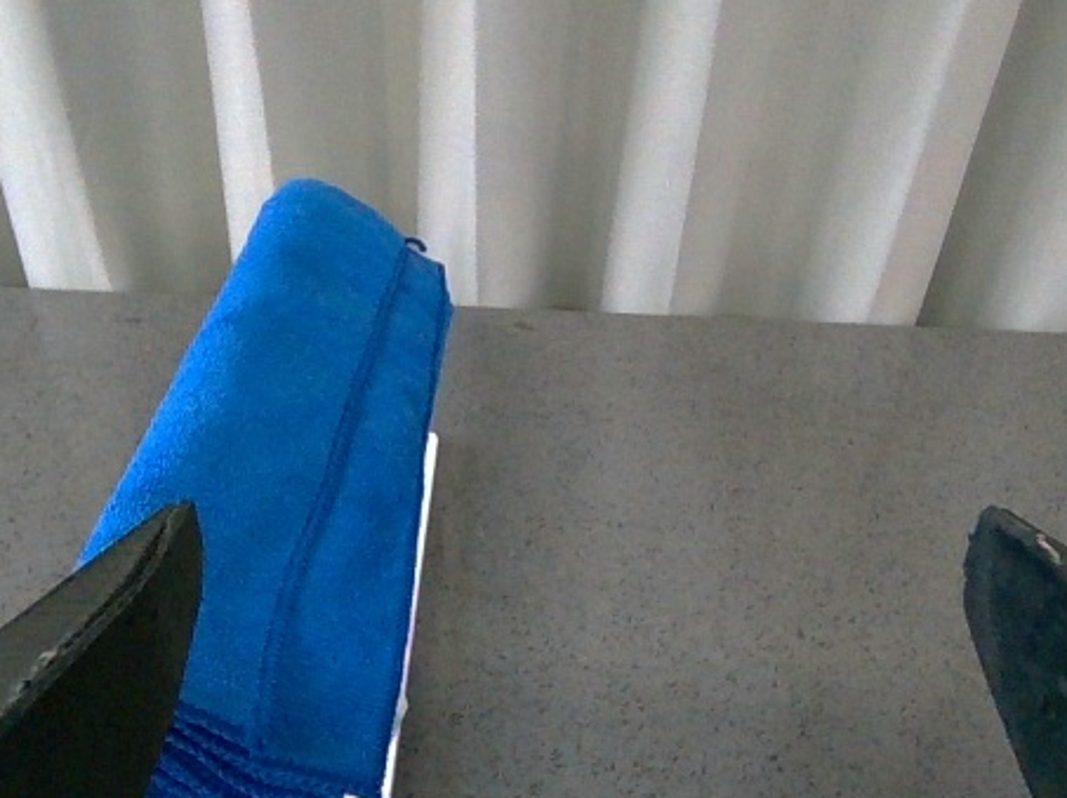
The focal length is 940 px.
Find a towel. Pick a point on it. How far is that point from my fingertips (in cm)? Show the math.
Where the fingertips would meet: pixel (571, 543), depth: about 10.2 cm
Towel: pixel (290, 500), depth: about 31.9 cm
Ahead = object depth - fingertip depth = 31.9 - 10.2 = 21.7 cm
Right of the fingertips: about -7.6 cm
Down from the fingertips: about 3.1 cm
Distance = sqrt(ahead^2 + right^2 + down^2) = sqrt(21.7^2 + (-7.6)^2 + 3.1^2) = 23.2 cm
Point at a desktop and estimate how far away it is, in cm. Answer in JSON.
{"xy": [726, 570], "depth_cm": 49.2}
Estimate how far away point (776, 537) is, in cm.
51.5
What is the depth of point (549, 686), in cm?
42.4
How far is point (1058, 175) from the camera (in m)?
0.66
